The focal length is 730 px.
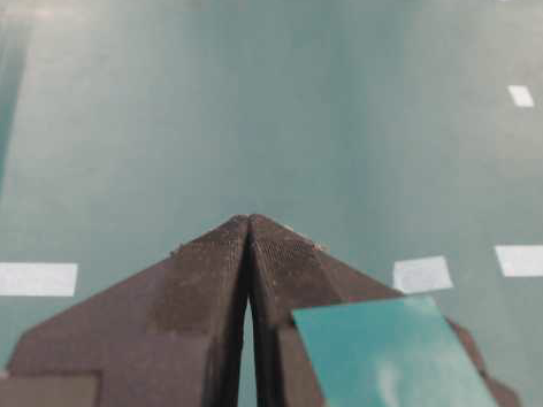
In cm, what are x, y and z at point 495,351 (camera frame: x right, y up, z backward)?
(9.4, -6.3, -31.5)

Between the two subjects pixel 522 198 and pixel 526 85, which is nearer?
pixel 522 198

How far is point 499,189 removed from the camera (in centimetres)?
38.0

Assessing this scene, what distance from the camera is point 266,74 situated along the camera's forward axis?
426 millimetres

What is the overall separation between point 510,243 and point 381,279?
2.74 inches

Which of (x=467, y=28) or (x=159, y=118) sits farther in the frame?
(x=467, y=28)

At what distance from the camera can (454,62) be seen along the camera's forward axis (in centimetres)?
44.9

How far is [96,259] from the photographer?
1.076 feet

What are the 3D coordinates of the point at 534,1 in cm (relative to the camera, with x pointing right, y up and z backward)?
(17.6, 13.5, -50.2)

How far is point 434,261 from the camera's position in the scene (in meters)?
0.345

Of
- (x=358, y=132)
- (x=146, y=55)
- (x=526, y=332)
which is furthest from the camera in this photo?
(x=146, y=55)

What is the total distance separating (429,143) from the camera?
39.9cm

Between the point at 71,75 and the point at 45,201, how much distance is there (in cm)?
9.7

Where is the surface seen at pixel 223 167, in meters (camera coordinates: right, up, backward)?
(-0.024, 0.019, -0.373)

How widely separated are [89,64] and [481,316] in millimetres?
254

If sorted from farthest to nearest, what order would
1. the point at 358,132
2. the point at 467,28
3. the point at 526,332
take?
the point at 467,28, the point at 358,132, the point at 526,332

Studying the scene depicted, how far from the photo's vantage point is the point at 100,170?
365mm

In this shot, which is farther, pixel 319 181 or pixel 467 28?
pixel 467 28

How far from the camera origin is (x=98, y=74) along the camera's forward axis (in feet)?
1.358

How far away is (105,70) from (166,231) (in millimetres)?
126

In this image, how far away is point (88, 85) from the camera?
1.335 feet

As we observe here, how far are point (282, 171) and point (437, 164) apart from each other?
8.2 cm

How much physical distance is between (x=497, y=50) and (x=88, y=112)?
25.2 centimetres
